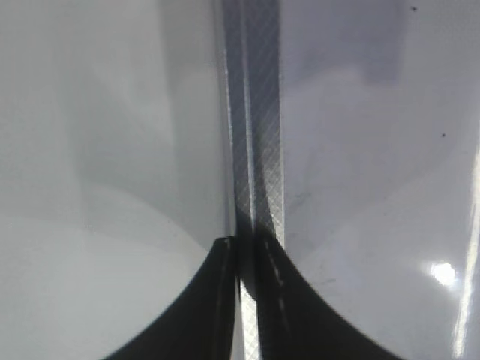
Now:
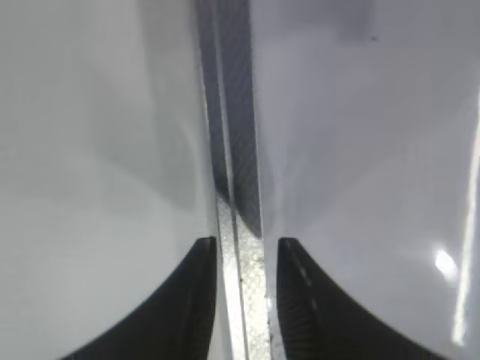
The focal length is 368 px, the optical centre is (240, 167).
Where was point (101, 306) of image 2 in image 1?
[96, 300]
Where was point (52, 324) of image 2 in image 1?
[39, 319]
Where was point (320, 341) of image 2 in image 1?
on the gripper
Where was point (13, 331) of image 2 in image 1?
out of view
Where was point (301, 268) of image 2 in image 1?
on the gripper
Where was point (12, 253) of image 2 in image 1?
out of view
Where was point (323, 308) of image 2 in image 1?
on the gripper
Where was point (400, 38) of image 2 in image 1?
out of view
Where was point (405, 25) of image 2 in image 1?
out of view
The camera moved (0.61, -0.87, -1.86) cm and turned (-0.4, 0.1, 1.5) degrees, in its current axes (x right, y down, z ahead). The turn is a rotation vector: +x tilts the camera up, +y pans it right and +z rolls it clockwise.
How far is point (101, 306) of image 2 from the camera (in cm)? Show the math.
Match in image 1: (96, 300)
Lens distortion: small
With the camera's turn undone = (96, 300) rotated by (0.4, -0.1, -1.5) degrees = (99, 301)
Parallax in y = 301 - 306 = -5 px, too small to triangulate
Depth: about 14.5 cm
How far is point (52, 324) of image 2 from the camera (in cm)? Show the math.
Match in image 1: (39, 319)
Lens distortion: small
With the camera's turn undone = (39, 319) rotated by (0.4, -0.1, -1.5) degrees = (43, 321)
Parallax in x = 43 - 52 = -9 px, too small to triangulate
Depth: about 14.3 cm
